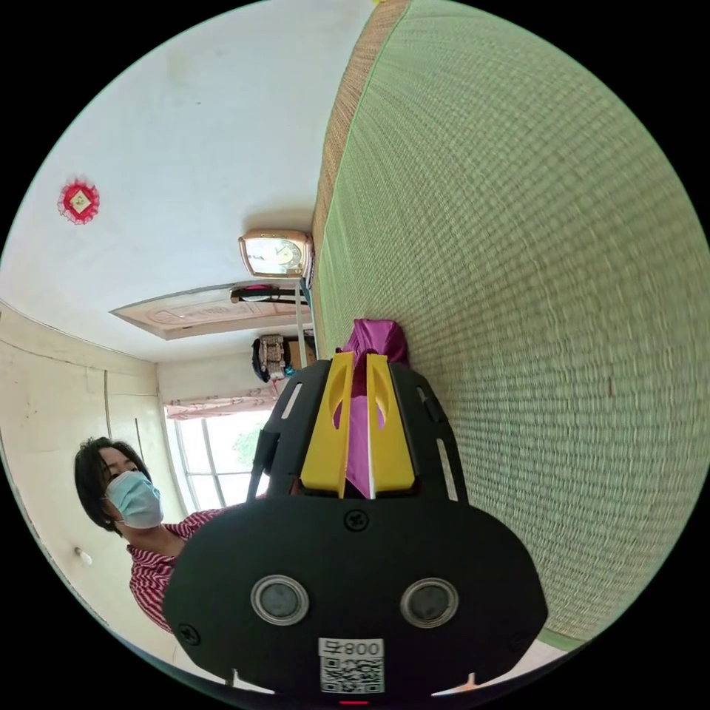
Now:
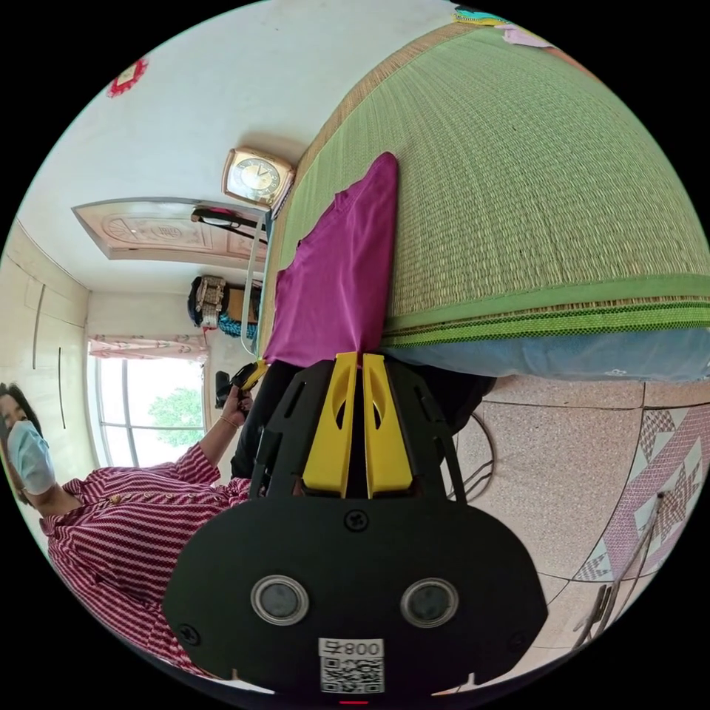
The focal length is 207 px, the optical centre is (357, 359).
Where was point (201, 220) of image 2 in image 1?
[241, 299]
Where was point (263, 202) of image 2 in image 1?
[293, 273]
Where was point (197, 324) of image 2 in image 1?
[266, 380]
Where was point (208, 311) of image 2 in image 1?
[273, 369]
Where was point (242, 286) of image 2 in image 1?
[297, 338]
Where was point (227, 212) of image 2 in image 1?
[264, 287]
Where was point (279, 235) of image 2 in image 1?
[319, 313]
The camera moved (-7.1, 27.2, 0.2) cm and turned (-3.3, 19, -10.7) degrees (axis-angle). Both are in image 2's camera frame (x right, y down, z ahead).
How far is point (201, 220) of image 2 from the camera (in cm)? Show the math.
Same point in image 1: (241, 299)
Lens distortion: too large to triangulate
Depth ≈ 103.5 cm
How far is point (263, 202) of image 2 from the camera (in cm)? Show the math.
Same point in image 1: (293, 273)
Lens distortion: too large to triangulate
Depth ≈ 102.1 cm
